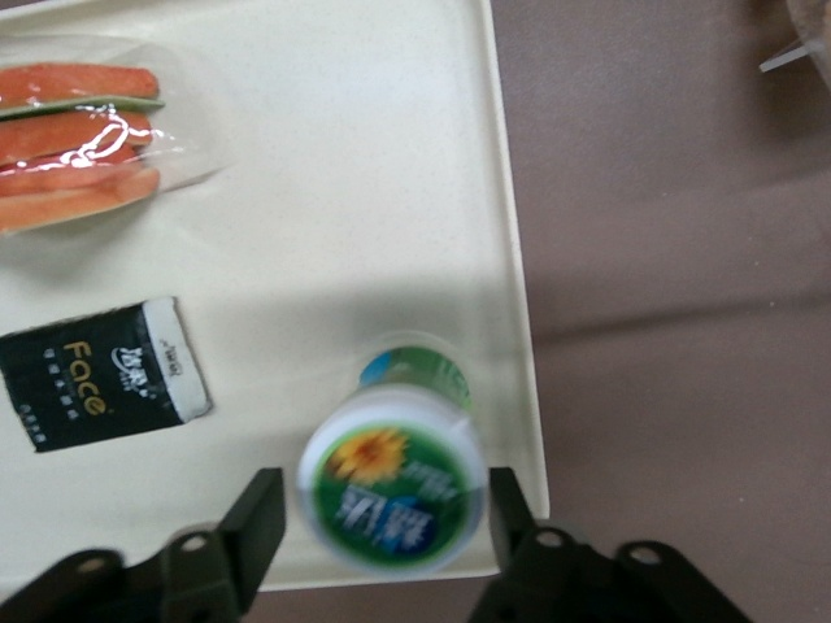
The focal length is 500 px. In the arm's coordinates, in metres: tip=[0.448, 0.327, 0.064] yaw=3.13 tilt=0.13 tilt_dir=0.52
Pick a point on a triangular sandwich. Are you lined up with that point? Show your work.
Triangular sandwich: at (78, 144)
Spot straight below the gripper: (389, 484)
Offset right in the image ~ -0.116 m
Offset up in the image ~ 0.110 m
Image right, in the arm's axes = (cos(yaw), sin(yaw)) = (cos(3.13), sin(3.13)) = (-1.000, 0.012)
Image up, in the arm's axes = (-sin(yaw), cos(yaw)) = (-0.012, -1.000)
Move = offset right * image right + offset up * image up = -0.116 * (-1.000, 0.012) + 0.110 * (-0.012, -1.000) = (0.115, -0.111) m
Target = tip + move = (0.448, 0.327) + (0.115, -0.111) = (0.563, 0.216) m
Length of the move = sqrt(0.115**2 + (-0.111)**2) = 0.160 m
Lined up (within 0.02 m)? 0.160 >= 0.02, so no
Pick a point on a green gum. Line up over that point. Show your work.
Green gum: at (391, 480)
Spot straight below the gripper: (389, 484)
Offset right in the image ~ 0.004 m
Offset up in the image ~ 0.011 m
Image right, in the arm's axes = (cos(yaw), sin(yaw)) = (cos(3.13), sin(3.13)) = (-1.000, 0.012)
Image up, in the arm's axes = (-sin(yaw), cos(yaw)) = (-0.012, -1.000)
Move = offset right * image right + offset up * image up = 0.004 * (-1.000, 0.012) + 0.011 * (-0.012, -1.000) = (-0.004, -0.011) m
Target = tip + move = (0.448, 0.327) + (-0.004, -0.011) = (0.444, 0.316) m
Length of the move = sqrt((-0.004)**2 + (-0.011)**2) = 0.012 m
Lined up to begin with (within 0.02 m)? 0.012 < 0.02, so yes
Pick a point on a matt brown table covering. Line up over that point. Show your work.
Matt brown table covering: at (675, 260)
Spot straight below the gripper: (389, 484)
Offset right in the image ~ 0.107 m
Offset up in the image ~ 0.062 m
Image right, in the arm's axes = (cos(yaw), sin(yaw)) = (cos(3.13), sin(3.13)) = (-1.000, 0.012)
Image up, in the arm's axes = (-sin(yaw), cos(yaw)) = (-0.012, -1.000)
Move = offset right * image right + offset up * image up = 0.107 * (-1.000, 0.012) + 0.062 * (-0.012, -1.000) = (-0.108, -0.061) m
Target = tip + move = (0.448, 0.327) + (-0.108, -0.061) = (0.340, 0.266) m
Length of the move = sqrt((-0.108)**2 + (-0.061)**2) = 0.124 m
Lined up to begin with (within 0.02 m)? 0.124 >= 0.02, so no
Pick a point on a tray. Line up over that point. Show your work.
Tray: at (390, 196)
Spot straight below the gripper: (389, 484)
Offset right in the image ~ -0.010 m
Offset up in the image ~ 0.090 m
Image right, in the arm's axes = (cos(yaw), sin(yaw)) = (cos(3.13), sin(3.13)) = (-1.000, 0.012)
Image up, in the arm's axes = (-sin(yaw), cos(yaw)) = (-0.012, -1.000)
Move = offset right * image right + offset up * image up = -0.010 * (-1.000, 0.012) + 0.090 * (-0.012, -1.000) = (0.009, -0.090) m
Target = tip + move = (0.448, 0.327) + (0.009, -0.090) = (0.457, 0.237) m
Length of the move = sqrt(0.009**2 + (-0.090)**2) = 0.090 m
Lined up to begin with (within 0.02 m)? 0.090 >= 0.02, so no
